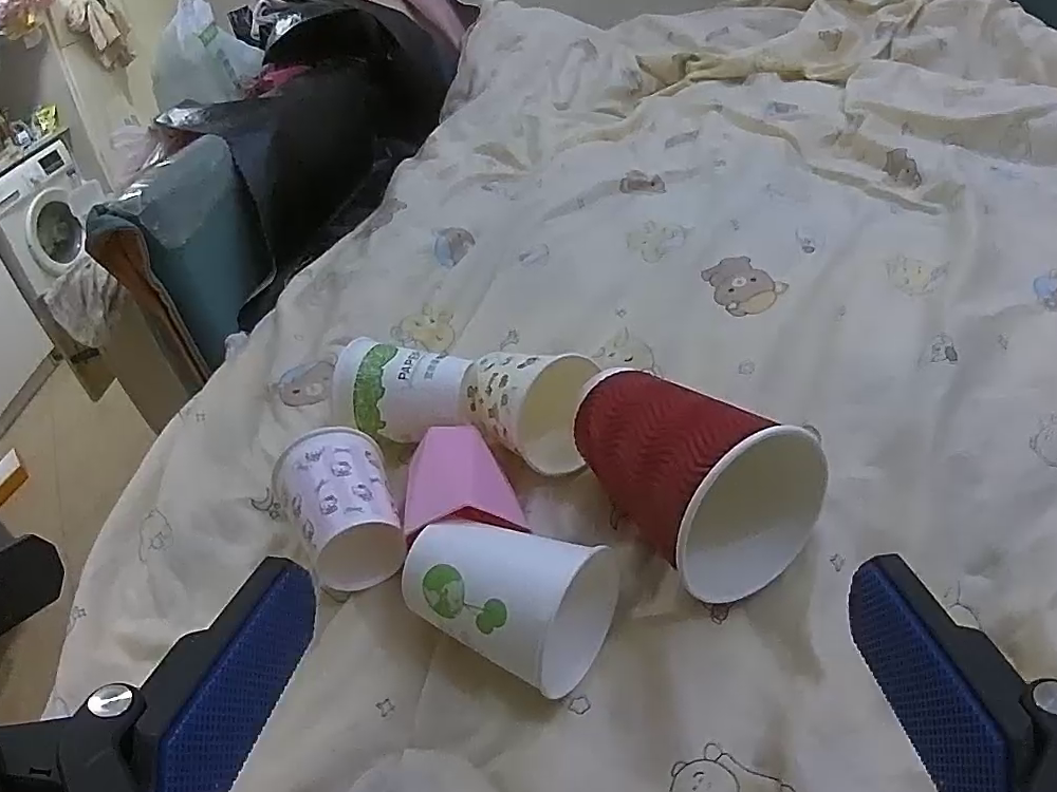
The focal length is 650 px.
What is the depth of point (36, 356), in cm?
196.5
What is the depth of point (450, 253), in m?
0.57
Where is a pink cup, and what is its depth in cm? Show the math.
Position in the image: (456, 484)
Edge pixels: (406, 484), (506, 476)
Span in pixels = √((506 - 406)² + (484 - 476)²) = 100 px
Actual span ≈ 5.2 cm
Depth = focal length · actual span / span in pixels = 650 · 5.2 / 100 = 33.8 cm
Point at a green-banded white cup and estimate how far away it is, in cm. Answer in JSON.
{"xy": [397, 389], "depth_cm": 38.3}
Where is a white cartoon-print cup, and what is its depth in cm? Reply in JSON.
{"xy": [339, 505], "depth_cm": 31.2}
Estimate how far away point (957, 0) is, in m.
0.84
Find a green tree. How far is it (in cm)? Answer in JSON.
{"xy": [508, 600], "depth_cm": 24.8}
